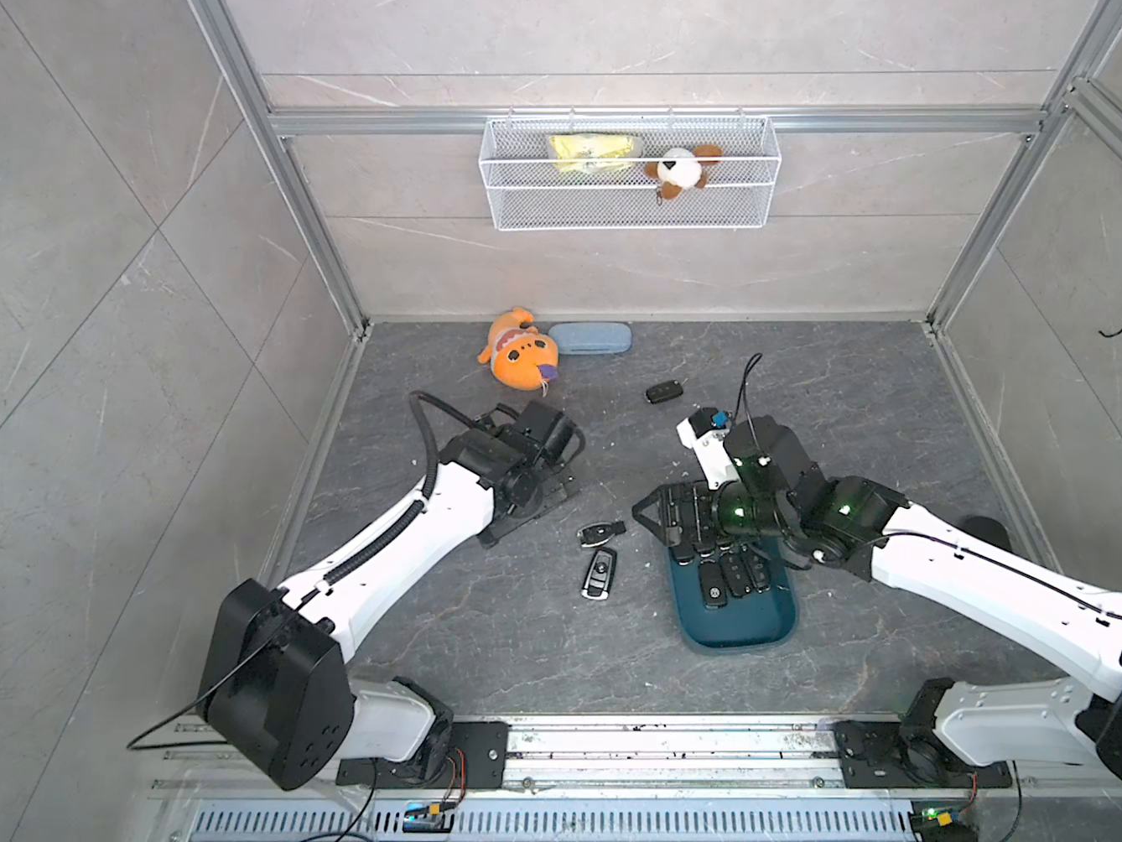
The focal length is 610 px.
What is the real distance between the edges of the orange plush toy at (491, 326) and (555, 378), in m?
0.163
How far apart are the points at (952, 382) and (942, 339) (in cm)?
15.1
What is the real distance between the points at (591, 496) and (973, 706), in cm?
56.2
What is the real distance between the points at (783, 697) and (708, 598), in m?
0.152
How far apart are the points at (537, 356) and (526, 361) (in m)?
0.022
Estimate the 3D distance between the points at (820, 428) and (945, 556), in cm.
57.8
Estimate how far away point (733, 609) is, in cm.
86.5
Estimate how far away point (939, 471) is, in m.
1.017
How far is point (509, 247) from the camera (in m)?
1.147
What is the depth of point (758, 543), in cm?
91.8
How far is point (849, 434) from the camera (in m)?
1.060
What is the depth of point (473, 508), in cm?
54.1
